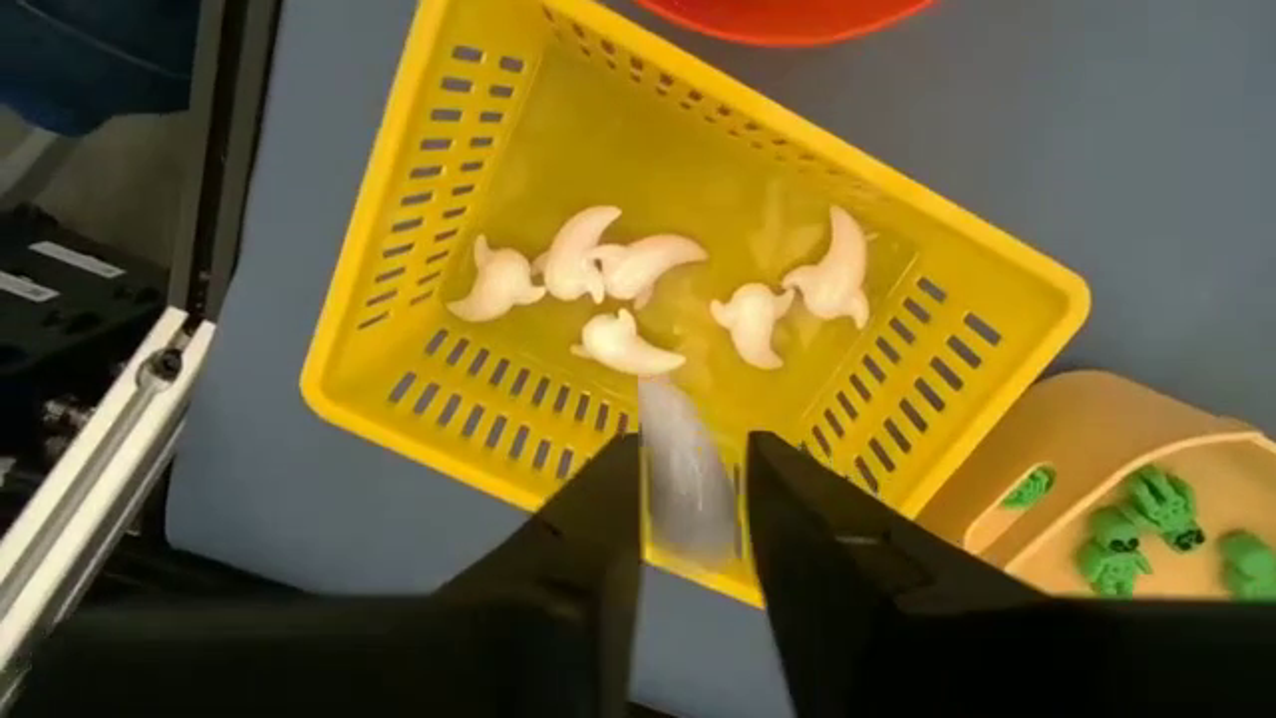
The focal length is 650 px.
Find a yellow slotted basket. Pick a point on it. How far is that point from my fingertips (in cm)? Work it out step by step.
Where the fingertips would meet: pixel (698, 467), depth ≈ 10.9 cm
Yellow slotted basket: pixel (431, 220), depth ≈ 16.7 cm
Forward = object depth − fingertip depth = 16.7 − 10.9 = 5.8 cm
Right of the fingertips ≈ -6.3 cm
Down from the fingertips ≈ -5.4 cm
Distance = √(forward² + right² + down²) = √(5.8² + (-6.3)² + (-5.4)²) = 10.1 cm
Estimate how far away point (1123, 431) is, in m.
0.16
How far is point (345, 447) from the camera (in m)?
0.23
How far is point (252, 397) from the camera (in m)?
0.22
